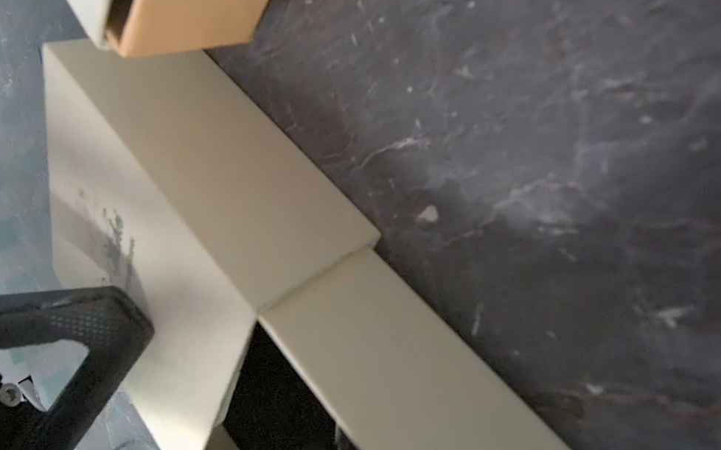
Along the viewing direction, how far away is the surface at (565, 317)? 0.09 m
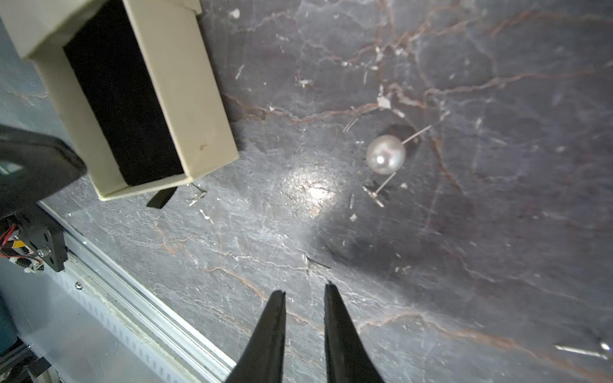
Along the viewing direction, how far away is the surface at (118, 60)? 0.10 m
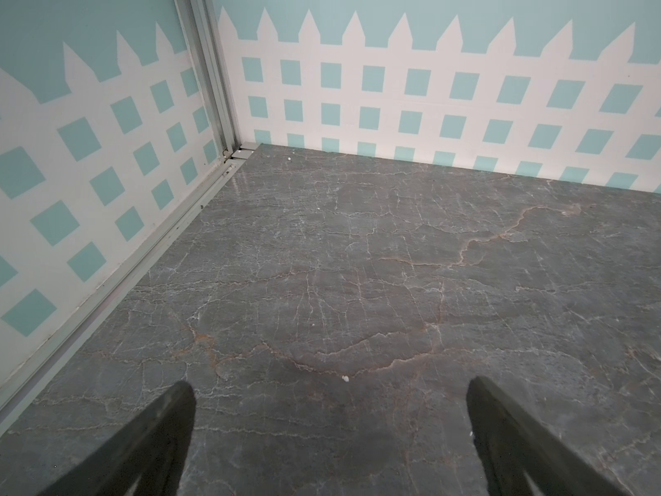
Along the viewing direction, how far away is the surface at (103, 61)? 0.27 m
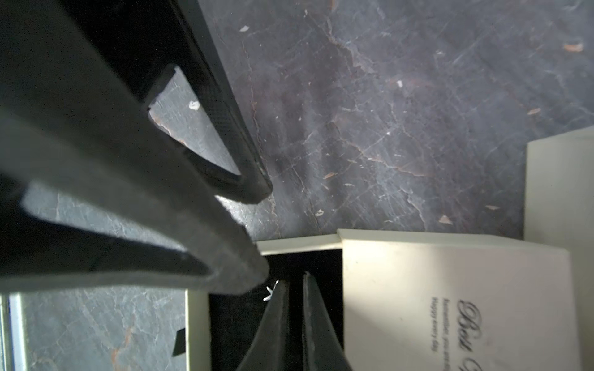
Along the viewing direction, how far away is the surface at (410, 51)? 0.13 m
